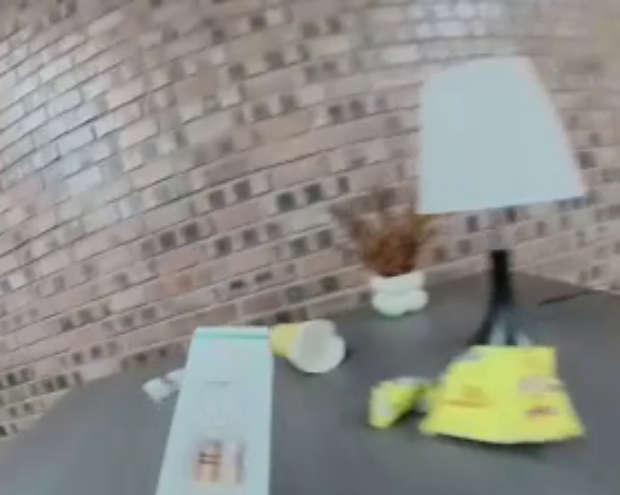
Of the spot at pixel (407, 172) and the spot at pixel (291, 391), which one is farther from the camera? Answer: The spot at pixel (407, 172).
What's the range from the camera to the spot at pixel (469, 114)? Answer: ~42.3 cm.
Measured from the camera, is the spot at pixel (195, 152) farther than the spot at pixel (382, 340)? Return a boolean. Answer: True
